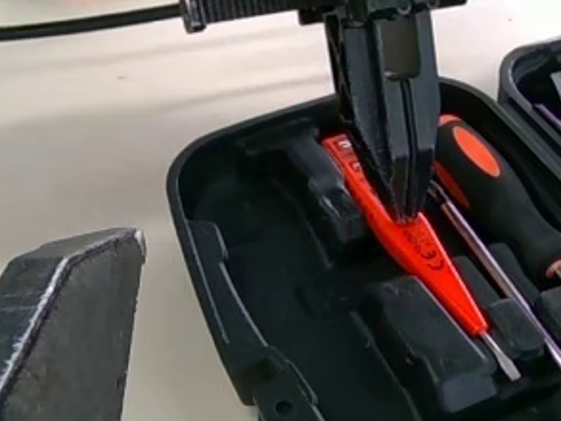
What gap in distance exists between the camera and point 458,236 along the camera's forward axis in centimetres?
26.6

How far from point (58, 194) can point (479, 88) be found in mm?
187

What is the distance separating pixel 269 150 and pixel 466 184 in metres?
0.08

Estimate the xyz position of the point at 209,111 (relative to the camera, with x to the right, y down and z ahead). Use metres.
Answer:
(-0.031, -0.045, 0.349)

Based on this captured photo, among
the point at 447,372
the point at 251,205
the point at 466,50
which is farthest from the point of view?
the point at 466,50

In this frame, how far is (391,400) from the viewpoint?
0.756 feet

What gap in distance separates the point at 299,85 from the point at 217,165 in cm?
8.8

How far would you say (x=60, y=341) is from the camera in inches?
2.83

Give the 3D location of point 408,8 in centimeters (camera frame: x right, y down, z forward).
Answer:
(4.0, -6.2, 23.2)

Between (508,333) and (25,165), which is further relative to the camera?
(25,165)

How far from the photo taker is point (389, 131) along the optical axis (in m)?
0.25

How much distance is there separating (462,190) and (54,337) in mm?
226

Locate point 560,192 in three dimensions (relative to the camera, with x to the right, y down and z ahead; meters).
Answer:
(0.101, -0.007, 0.268)

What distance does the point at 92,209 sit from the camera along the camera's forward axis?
12.16 inches

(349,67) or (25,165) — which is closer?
(349,67)

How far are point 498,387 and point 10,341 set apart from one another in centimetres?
18.4

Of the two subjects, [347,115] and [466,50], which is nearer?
[347,115]

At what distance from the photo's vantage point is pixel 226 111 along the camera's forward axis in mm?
349

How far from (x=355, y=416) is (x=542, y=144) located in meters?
0.13

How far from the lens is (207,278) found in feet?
0.82

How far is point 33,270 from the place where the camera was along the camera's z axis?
77 millimetres

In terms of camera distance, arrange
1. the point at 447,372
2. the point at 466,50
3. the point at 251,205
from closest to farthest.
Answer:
the point at 447,372
the point at 251,205
the point at 466,50

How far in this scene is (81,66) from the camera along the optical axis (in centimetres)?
37.9
